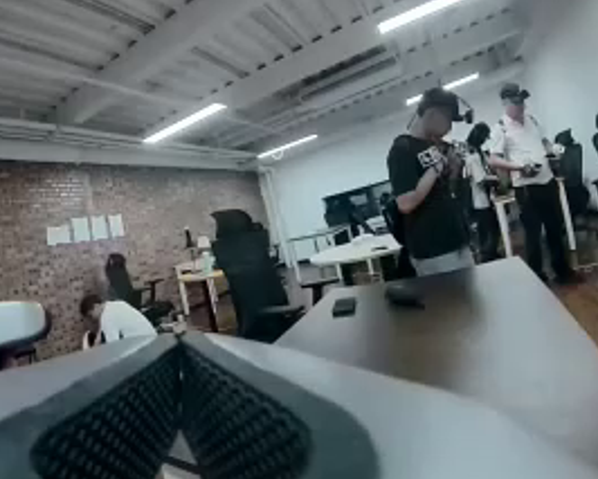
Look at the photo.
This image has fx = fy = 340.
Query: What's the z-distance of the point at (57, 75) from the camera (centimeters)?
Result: 194.9 cm
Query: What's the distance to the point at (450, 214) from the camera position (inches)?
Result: 69.3 in
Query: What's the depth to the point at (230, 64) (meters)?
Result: 3.567 m
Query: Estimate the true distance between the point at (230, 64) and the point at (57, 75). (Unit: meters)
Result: 2.115 m
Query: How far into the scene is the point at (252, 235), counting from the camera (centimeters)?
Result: 216.5 cm
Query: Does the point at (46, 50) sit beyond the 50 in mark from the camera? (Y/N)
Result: Y
